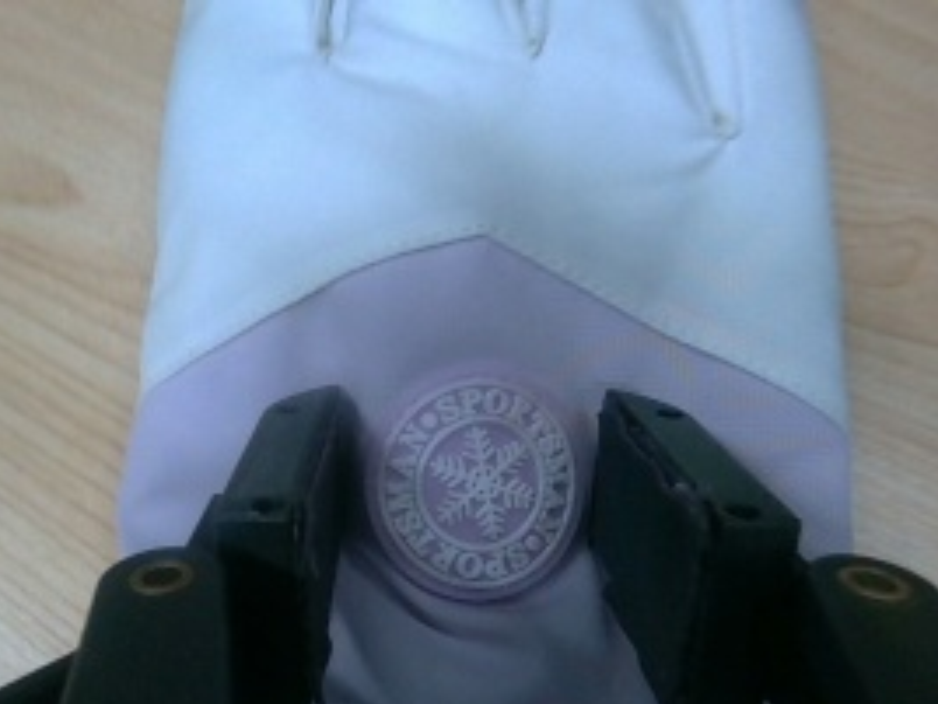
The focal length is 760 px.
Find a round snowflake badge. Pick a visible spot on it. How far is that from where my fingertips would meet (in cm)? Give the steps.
Where the fingertips would meet: pixel (454, 464), depth ≈ 11.2 cm
Round snowflake badge: pixel (477, 485), depth ≈ 9.4 cm
Forward = object depth - fingertip depth = 9.4 - 11.2 = -1.8 cm
Right of the fingertips ≈ 0.1 cm
Down from the fingertips ≈ 0.2 cm
Total distance = √(forward² + right² + down²) = √((-1.8)² + 0.1² + 0.2²) = 1.8 cm
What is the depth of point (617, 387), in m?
0.099
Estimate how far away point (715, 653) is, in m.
0.070
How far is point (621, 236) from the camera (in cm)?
10.1
